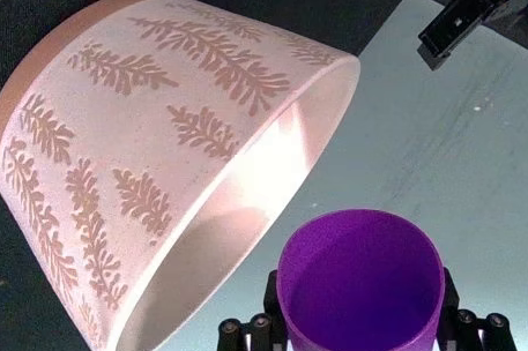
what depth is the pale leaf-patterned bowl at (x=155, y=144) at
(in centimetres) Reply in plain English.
The camera sees the pale leaf-patterned bowl at (x=155, y=144) at a depth of 11.2 centimetres.
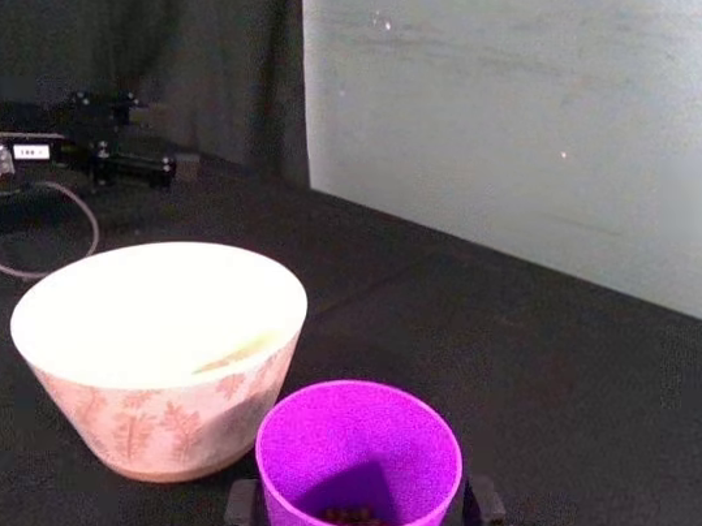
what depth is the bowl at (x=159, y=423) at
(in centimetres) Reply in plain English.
The camera sees the bowl at (x=159, y=423) at a depth of 20.1 centimetres.
